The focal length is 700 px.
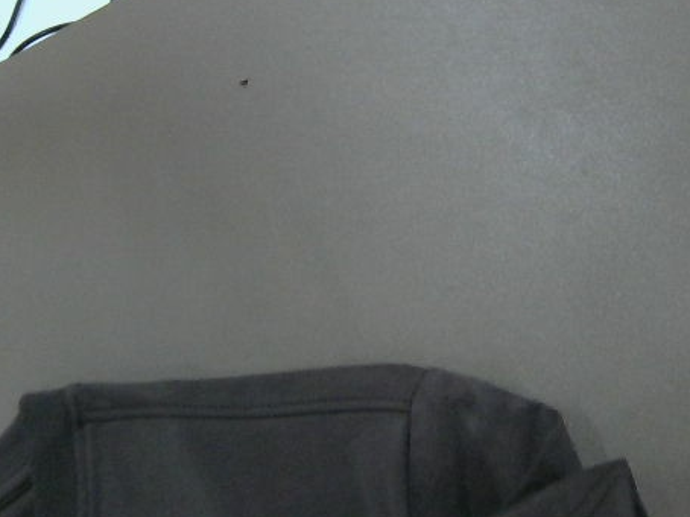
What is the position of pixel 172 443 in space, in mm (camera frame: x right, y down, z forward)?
(-60, 65, 258)

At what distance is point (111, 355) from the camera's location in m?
0.28

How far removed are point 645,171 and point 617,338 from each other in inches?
2.36

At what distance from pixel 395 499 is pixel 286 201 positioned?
11.6 cm

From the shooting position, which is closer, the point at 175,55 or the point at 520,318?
the point at 520,318

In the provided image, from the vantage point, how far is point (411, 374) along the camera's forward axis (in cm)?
23.8

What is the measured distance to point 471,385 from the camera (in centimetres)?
23.0

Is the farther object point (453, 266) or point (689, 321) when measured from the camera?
point (453, 266)

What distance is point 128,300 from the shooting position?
281 mm

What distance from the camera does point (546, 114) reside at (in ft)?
0.83

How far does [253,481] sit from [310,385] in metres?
0.04

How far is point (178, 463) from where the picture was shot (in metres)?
0.26

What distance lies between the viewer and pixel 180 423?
0.26m

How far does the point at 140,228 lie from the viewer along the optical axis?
0.29 metres

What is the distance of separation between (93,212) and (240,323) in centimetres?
8.6

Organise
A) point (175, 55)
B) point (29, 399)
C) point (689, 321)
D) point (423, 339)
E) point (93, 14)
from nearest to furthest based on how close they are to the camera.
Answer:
point (689, 321), point (423, 339), point (29, 399), point (175, 55), point (93, 14)

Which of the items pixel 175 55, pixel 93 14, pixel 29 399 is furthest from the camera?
pixel 93 14

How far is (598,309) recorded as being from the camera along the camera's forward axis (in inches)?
8.95

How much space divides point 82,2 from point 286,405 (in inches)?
14.45

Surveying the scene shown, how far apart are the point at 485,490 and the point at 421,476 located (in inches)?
0.80

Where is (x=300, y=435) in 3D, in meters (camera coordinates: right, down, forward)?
(-0.015, 0.060, 0.244)

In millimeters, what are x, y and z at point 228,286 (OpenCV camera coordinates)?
(-44, 10, 270)

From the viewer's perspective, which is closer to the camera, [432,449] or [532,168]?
[432,449]
